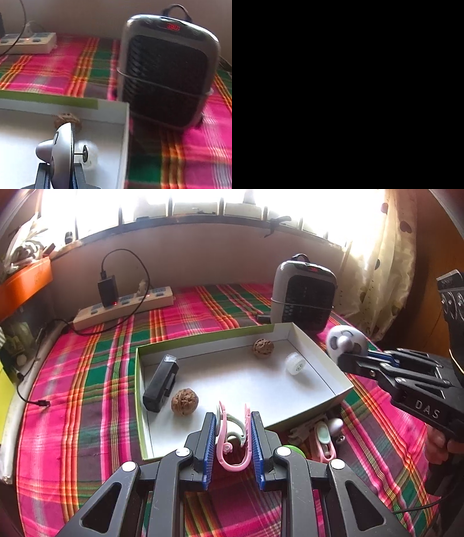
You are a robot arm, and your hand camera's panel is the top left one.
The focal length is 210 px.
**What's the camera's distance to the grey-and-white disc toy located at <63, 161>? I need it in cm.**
Around 9.7 cm.

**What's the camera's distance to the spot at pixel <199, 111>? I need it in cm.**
Around 24.1 cm.

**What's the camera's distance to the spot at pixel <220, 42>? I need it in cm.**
Around 49.6 cm.

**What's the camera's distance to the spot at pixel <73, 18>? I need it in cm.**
Around 51.2 cm.

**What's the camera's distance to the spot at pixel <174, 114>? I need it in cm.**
Around 24.8 cm.

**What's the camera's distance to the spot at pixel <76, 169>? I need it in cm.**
Around 10.6 cm.

